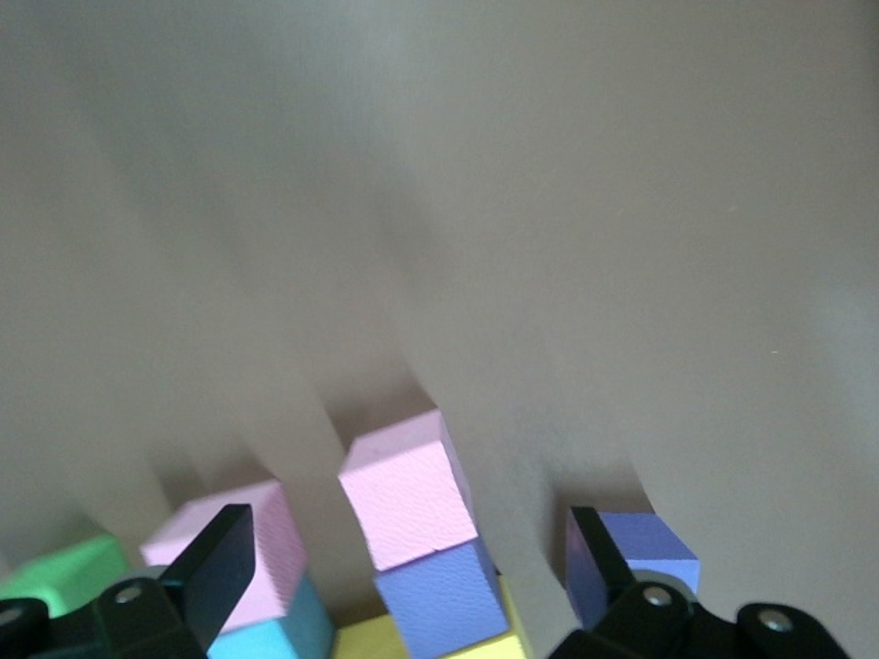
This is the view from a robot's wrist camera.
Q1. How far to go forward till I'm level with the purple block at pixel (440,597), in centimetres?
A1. 12.8 centimetres

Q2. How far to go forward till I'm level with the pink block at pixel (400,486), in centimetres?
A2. 12.3 centimetres

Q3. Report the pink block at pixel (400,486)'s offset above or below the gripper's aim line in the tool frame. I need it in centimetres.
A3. Down: 3.1 centimetres

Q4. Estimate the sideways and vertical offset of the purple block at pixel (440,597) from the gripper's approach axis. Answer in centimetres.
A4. Right: 0.8 centimetres, down: 9.8 centimetres

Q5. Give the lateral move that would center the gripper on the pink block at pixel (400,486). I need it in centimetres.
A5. Left: 1.4 centimetres

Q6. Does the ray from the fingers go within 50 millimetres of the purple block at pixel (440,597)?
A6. No

